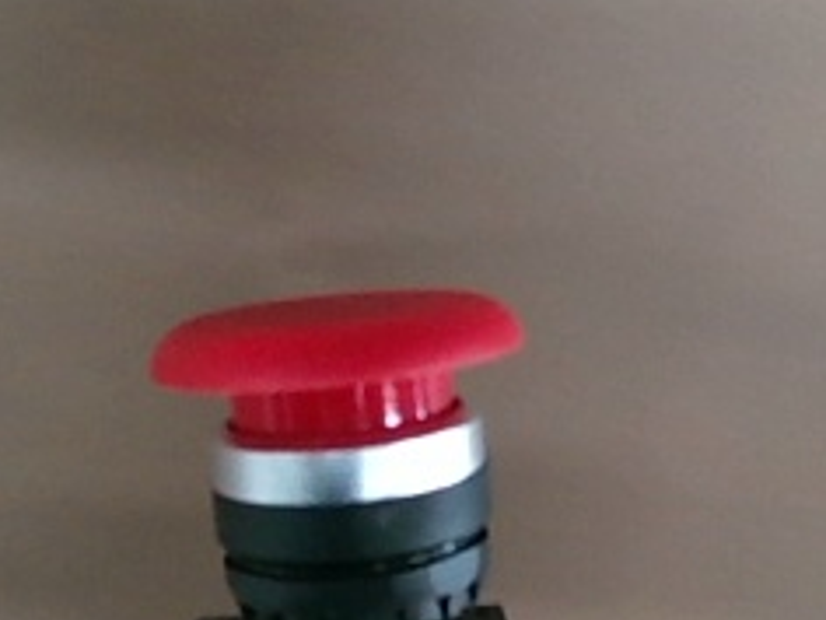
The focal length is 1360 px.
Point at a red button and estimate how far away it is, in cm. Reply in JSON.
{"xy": [348, 369], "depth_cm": 13.4}
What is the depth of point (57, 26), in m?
0.22
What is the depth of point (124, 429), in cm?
24.1
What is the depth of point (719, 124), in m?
0.24
